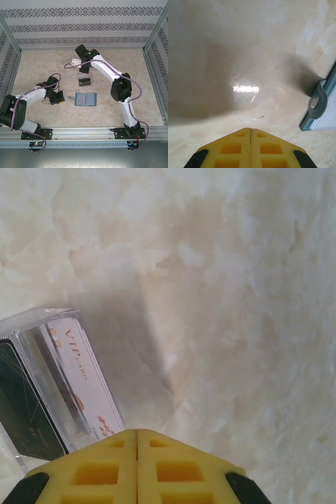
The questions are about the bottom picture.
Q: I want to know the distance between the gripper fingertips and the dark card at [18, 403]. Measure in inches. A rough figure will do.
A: 4
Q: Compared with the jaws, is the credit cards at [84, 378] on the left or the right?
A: left
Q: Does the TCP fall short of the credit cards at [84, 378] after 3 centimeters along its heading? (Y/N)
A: Y
